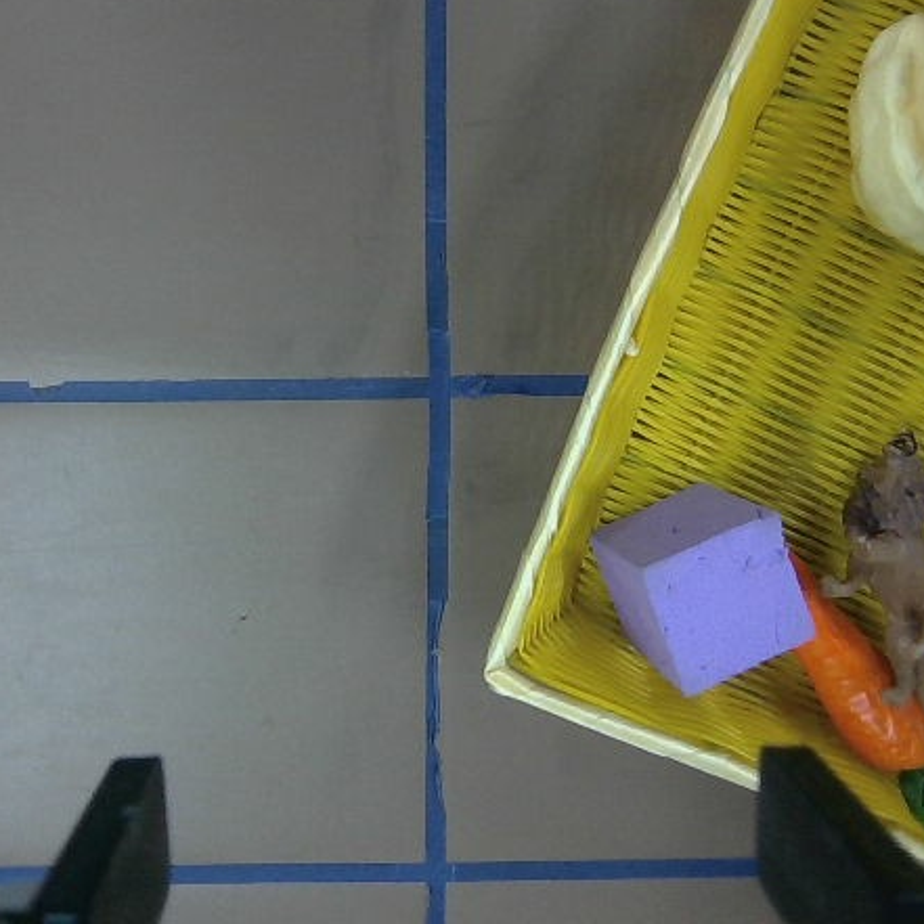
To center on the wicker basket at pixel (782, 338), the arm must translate right.
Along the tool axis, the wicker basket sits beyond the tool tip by 29.4 centimetres.
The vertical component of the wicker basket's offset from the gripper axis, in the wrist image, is 6.7 centimetres up.
